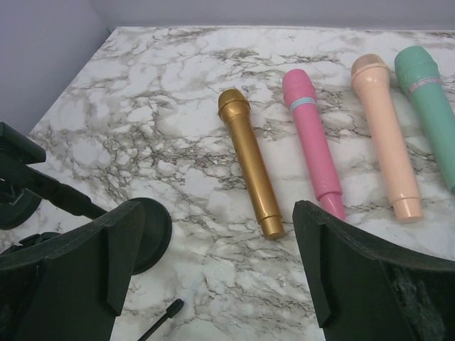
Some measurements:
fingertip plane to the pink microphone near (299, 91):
25.2 centimetres
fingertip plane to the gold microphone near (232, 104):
25.5 centimetres
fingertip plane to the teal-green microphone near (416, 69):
24.4 centimetres
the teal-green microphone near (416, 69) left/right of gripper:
right
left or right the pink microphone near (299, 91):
right
